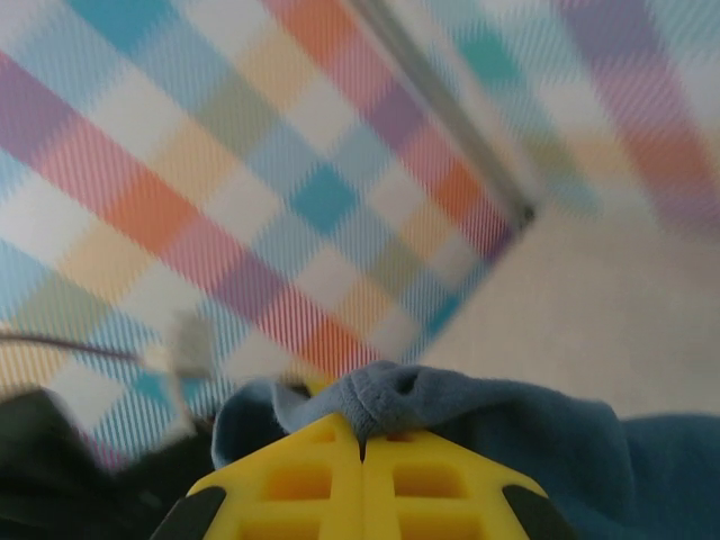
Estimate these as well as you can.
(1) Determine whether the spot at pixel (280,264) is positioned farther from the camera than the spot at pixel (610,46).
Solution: Yes
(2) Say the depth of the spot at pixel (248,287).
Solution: 26 inches
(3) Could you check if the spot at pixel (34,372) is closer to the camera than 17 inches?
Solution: No
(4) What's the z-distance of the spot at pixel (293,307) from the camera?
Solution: 27 inches
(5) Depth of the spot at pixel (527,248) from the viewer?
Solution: 29 inches
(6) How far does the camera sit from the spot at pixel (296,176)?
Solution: 25 inches
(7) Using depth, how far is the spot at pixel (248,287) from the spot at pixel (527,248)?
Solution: 18 inches
